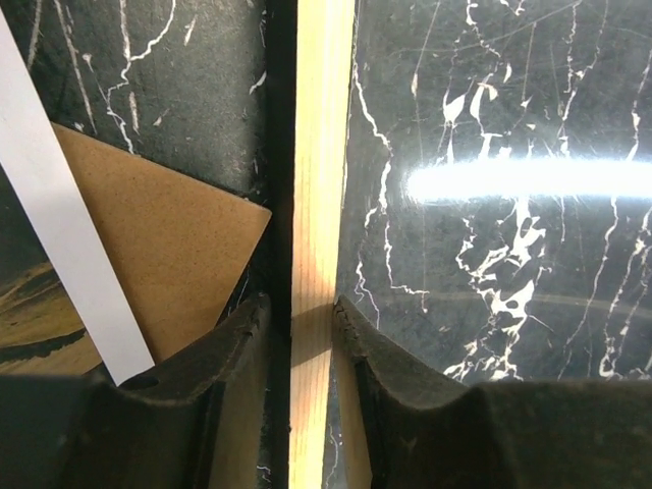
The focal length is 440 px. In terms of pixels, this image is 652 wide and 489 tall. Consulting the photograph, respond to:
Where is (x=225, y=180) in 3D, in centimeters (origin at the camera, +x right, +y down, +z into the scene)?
(-2.9, -1.8, 12.5)

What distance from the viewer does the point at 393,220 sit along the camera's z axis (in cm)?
16.1

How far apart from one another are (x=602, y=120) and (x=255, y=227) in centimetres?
15.7

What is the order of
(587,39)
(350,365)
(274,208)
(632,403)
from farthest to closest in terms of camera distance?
(587,39)
(274,208)
(350,365)
(632,403)

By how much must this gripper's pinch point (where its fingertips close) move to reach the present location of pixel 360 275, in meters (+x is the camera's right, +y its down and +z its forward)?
(0.022, -0.008, 0.016)

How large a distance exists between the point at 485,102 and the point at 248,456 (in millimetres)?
136

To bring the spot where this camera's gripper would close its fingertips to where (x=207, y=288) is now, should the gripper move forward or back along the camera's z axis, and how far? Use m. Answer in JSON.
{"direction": "back", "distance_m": 0.019}

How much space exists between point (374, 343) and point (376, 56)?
8.4 centimetres

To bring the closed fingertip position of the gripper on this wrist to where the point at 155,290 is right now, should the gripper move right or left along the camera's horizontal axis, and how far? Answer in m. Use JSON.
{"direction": "left", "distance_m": 0.039}

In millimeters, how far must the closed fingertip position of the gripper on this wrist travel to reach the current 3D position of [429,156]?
68

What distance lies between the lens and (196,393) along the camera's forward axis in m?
0.064

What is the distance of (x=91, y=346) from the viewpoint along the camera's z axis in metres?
0.121

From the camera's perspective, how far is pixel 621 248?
0.798 ft

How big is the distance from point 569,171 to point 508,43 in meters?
0.072

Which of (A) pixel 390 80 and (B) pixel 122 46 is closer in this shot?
(B) pixel 122 46

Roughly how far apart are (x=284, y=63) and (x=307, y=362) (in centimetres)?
9.4

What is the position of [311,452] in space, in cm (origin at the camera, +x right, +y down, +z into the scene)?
(-0.6, 8.1, 17.0)

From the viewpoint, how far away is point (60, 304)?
113 millimetres

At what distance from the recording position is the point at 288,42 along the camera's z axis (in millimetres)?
115

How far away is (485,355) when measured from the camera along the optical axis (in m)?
0.228

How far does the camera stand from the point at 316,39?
0.110 meters

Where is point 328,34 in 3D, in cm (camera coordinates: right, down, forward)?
(0.1, -5.3, 11.1)

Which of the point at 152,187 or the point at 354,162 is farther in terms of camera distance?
the point at 354,162

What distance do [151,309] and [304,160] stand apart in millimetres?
61

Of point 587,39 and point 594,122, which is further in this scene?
point 594,122

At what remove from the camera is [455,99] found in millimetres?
150

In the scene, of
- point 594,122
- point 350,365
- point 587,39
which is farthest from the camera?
point 594,122
